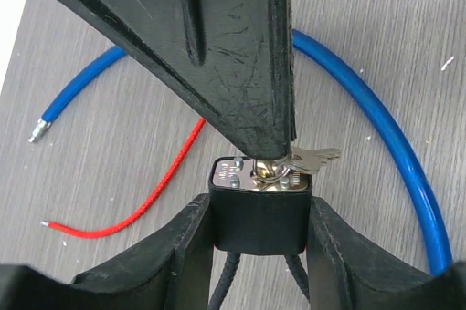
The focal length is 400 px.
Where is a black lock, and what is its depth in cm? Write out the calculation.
Position in the image: (260, 210)
Endpoints: (210, 201), (308, 213)
Apparent size = sqrt((308 - 210)**2 + (213 - 201)**2) = 99 px
Real size ~ 3.2 cm
Depth = focal length * real size / apparent size = 400 * 3.2 / 99 = 12.9 cm
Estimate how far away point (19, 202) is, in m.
0.434
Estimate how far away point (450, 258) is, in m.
0.200
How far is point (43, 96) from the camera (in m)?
0.449
